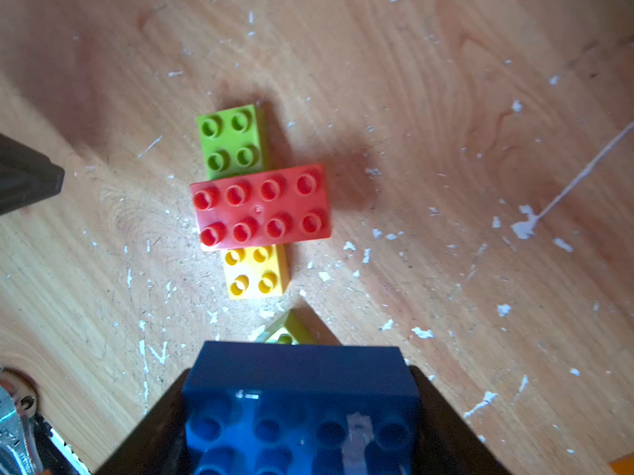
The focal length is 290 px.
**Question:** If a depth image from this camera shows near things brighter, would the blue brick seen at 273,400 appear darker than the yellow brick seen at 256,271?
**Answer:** no

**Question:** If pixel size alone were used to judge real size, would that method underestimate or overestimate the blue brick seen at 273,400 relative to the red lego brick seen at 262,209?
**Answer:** overestimate

